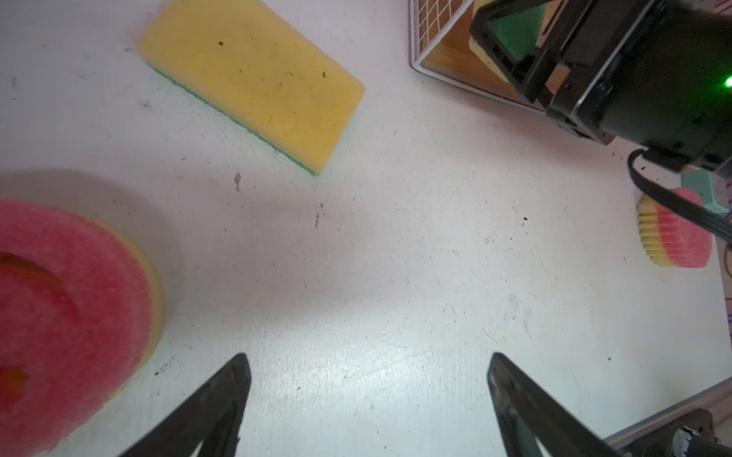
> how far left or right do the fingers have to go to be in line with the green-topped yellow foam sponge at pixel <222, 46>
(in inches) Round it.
It's 3 in to the left.
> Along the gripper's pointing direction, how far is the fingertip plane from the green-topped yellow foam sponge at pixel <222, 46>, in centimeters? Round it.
Still 12 cm.
